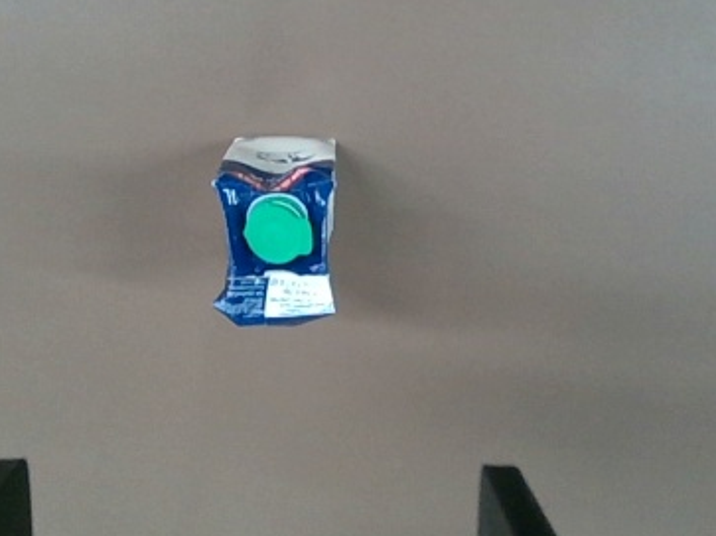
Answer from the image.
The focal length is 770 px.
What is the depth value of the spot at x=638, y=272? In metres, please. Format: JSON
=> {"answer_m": 0.593}
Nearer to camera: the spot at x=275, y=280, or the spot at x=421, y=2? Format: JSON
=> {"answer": "spot at x=275, y=280"}
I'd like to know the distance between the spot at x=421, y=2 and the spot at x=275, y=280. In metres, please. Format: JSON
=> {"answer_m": 0.259}
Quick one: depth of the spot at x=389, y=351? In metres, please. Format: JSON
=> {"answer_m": 0.602}
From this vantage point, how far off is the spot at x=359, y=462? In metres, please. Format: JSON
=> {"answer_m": 0.626}
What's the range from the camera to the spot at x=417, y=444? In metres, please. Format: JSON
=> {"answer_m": 0.624}
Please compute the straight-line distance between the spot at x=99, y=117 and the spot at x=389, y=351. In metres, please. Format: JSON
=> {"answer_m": 0.282}
